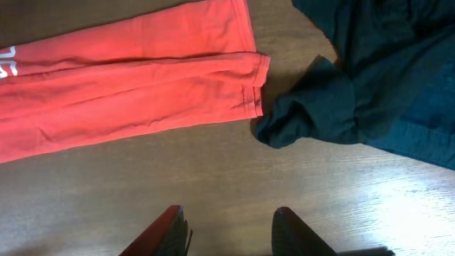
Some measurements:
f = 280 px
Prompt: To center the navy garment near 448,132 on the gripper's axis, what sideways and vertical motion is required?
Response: 28.8 centimeters to the right, 9.8 centimeters down

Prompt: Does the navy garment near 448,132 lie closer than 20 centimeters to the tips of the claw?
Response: Nope

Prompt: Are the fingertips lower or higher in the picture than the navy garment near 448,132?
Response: Lower

